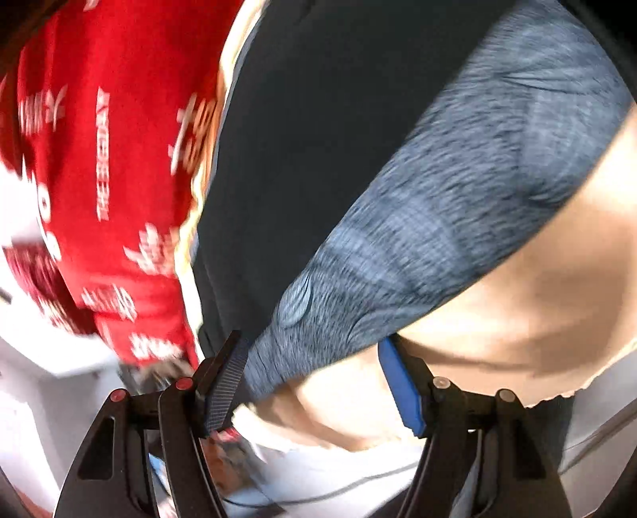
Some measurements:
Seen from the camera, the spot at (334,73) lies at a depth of 8.9 centimetres.
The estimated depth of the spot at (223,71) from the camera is 27.7 centimetres.
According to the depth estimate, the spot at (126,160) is 34.4 centimetres from the camera.
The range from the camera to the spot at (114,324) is 83.1 centimetres.
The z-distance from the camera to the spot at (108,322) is 81.0 centimetres.
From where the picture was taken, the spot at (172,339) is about 102.8 centimetres away.
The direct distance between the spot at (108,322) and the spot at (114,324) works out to 2.8 centimetres.
